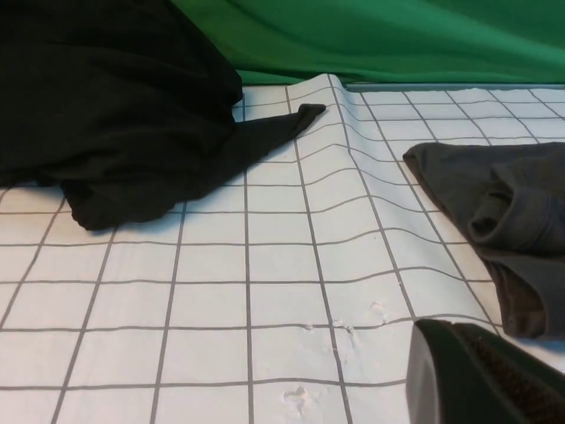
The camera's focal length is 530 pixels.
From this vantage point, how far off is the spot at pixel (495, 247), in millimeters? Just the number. 347
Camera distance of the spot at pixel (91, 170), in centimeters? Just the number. 34.9
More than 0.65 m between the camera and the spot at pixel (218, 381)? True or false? false
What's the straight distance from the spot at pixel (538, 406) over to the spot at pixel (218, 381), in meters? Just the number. 0.207
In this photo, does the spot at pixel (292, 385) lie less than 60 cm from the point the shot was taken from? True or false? true
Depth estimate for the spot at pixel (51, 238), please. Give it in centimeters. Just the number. 36.4
